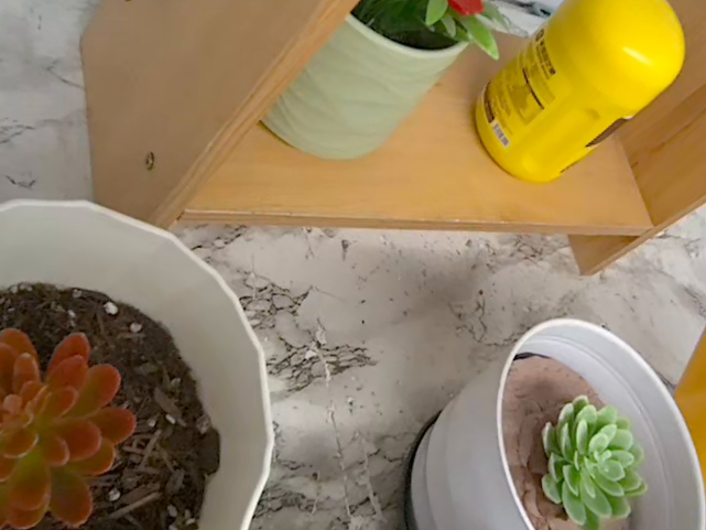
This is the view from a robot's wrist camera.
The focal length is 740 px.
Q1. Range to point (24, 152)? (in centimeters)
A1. 40.5 centimeters

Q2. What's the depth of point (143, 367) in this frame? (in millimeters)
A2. 304 millimeters

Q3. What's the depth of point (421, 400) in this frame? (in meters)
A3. 0.464 meters

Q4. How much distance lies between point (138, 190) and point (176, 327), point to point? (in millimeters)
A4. 85 millimeters

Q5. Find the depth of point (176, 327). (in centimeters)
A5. 31.3 centimeters

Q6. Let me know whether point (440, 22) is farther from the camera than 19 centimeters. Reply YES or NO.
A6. YES

